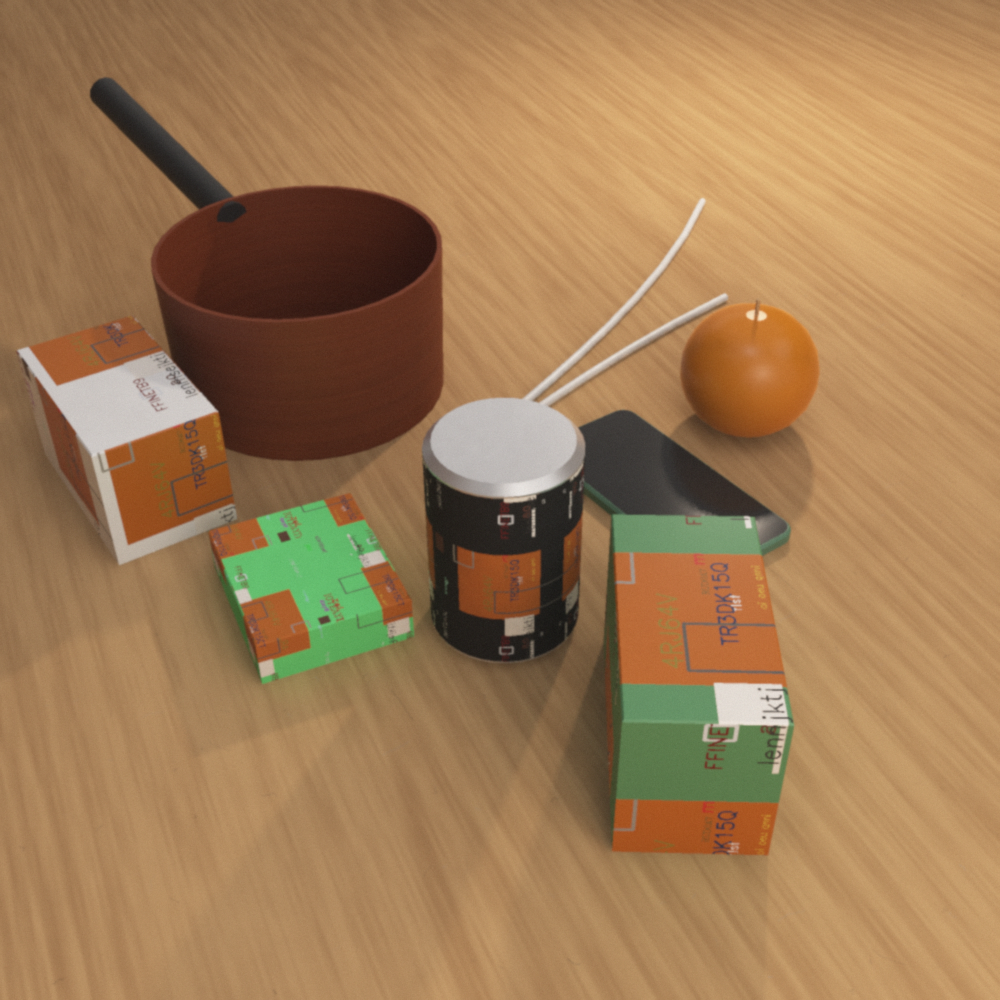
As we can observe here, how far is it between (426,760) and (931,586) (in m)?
0.279

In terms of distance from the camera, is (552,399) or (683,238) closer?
(552,399)

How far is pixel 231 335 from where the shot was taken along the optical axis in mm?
701

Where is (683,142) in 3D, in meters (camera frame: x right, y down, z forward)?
(0.158, -0.307, 1.104)

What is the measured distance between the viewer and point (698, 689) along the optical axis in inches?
19.58

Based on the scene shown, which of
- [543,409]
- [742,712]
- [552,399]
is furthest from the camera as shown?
[552,399]

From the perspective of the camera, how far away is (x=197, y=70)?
1.246m

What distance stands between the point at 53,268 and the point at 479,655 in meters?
0.511

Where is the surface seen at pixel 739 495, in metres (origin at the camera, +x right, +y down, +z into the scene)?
(0.132, -0.002, 0.709)

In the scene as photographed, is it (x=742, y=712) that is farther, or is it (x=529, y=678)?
(x=529, y=678)

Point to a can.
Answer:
[504,528]

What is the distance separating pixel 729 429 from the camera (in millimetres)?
744

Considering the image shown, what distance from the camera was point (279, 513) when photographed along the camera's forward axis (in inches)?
26.42

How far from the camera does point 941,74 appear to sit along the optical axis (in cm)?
122.4

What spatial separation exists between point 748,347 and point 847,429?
98 mm

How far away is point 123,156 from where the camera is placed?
1.089 metres

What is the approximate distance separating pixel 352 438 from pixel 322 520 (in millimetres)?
95

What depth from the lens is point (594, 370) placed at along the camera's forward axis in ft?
2.676
